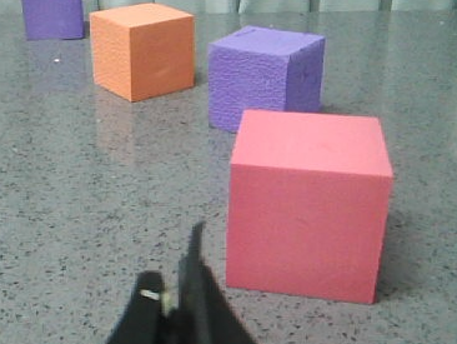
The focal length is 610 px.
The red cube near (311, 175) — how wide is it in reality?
about 6.0 cm
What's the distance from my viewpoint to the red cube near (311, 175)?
about 23.5 cm
